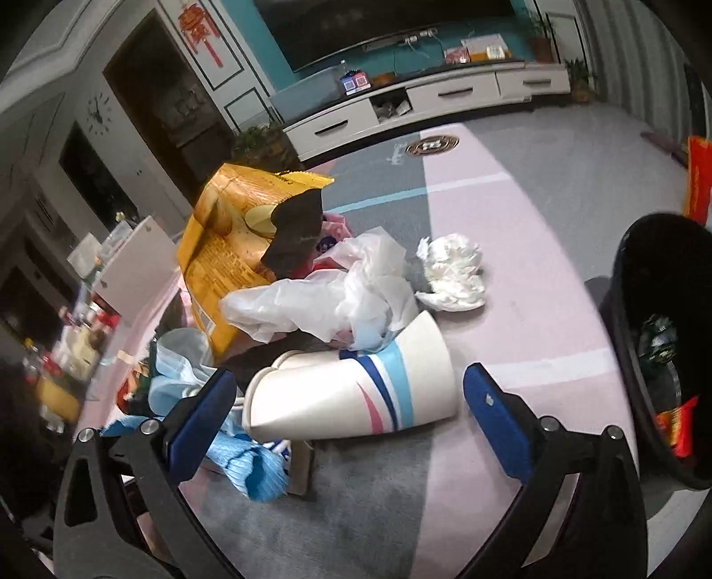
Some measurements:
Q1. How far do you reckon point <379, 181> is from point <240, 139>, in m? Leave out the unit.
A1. 1.879

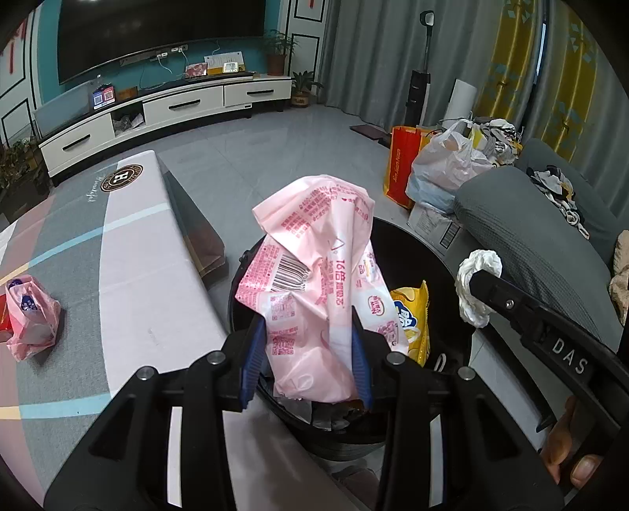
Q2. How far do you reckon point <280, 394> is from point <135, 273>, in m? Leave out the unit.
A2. 0.177

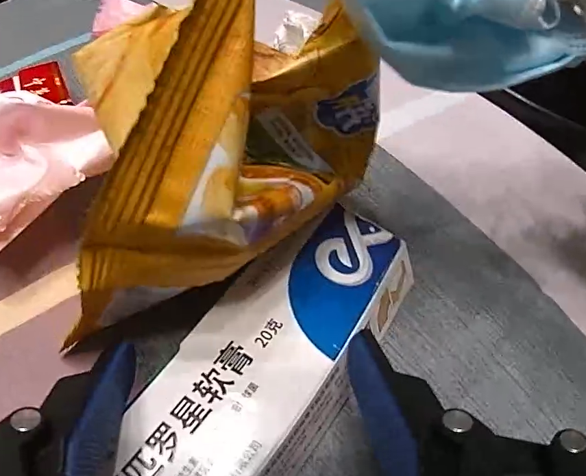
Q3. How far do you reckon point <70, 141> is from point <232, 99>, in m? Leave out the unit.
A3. 0.086

